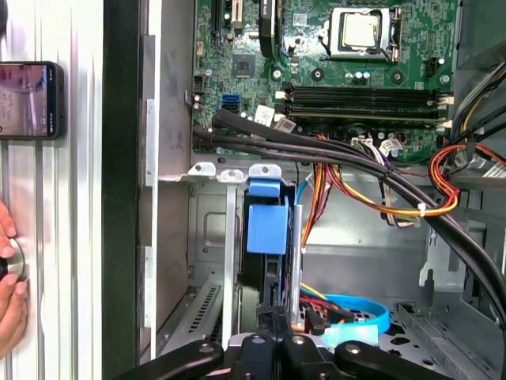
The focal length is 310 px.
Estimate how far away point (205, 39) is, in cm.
30.2
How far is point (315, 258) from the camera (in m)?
0.325
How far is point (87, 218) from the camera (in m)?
0.339
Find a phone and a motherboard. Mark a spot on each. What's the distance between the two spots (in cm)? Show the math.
Phone: at (32, 99), depth ≈ 31.9 cm
Motherboard: at (350, 69), depth ≈ 29.5 cm
Difference across the image ≈ 32.1 cm
Depth difference = 31.9 − 29.5 = 2.4 cm
Total distance = √(difference across the image² + depth difference²) = √(32.1² + 2.4²) = 32.2 cm
